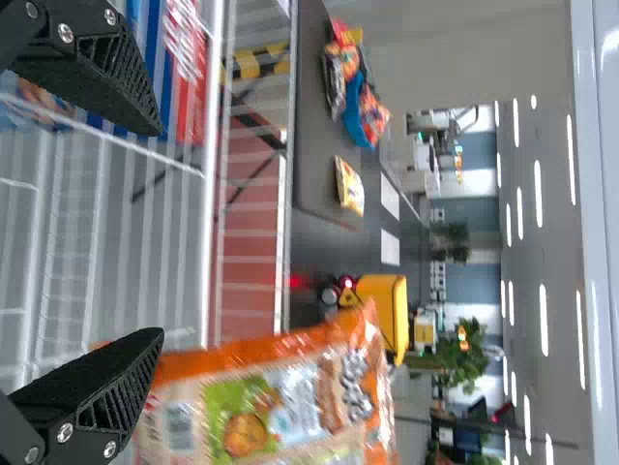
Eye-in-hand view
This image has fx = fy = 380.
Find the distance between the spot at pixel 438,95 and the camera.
I'd estimate 2059 millimetres.
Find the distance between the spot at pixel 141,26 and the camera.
I'd estimate 371 millimetres.
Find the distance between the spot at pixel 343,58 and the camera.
I'd estimate 1374 millimetres.
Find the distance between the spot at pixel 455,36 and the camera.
I'd estimate 1588 millimetres.
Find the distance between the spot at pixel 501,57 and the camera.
I'd estimate 1715 millimetres.
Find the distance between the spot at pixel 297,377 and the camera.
I'd estimate 289 millimetres.
